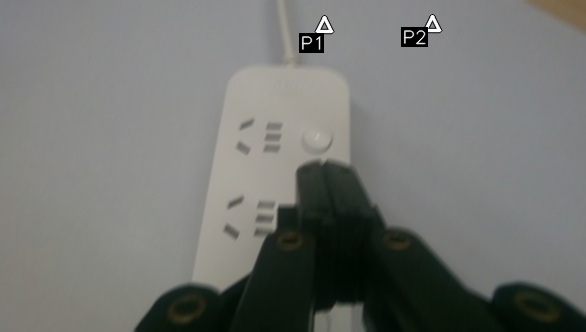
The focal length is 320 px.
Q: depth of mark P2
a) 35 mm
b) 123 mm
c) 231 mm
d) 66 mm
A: c
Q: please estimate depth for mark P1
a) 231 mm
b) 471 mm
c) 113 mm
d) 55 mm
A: a
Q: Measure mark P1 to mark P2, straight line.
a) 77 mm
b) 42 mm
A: a
